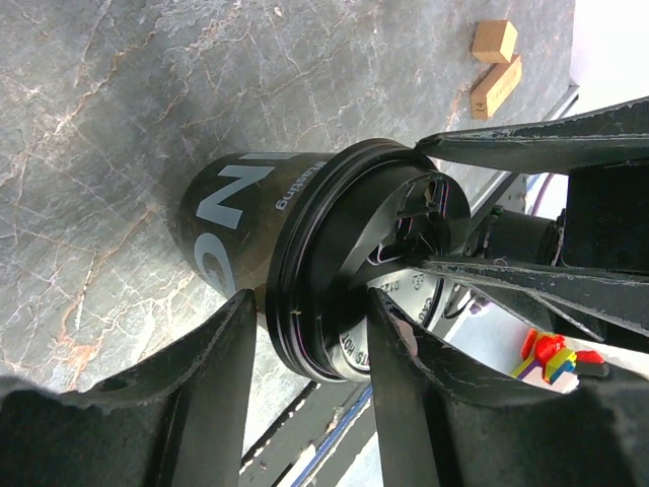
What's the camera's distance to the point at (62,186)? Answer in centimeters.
Maybe 16.0 centimeters.
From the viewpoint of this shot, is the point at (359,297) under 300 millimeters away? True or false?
true
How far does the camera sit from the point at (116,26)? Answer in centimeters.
I'd say 16.1 centimeters.
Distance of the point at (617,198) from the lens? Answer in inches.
Estimated at 6.6 inches.
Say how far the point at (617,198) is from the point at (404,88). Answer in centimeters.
I'd say 17.4 centimeters.
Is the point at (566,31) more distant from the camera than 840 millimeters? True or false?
false
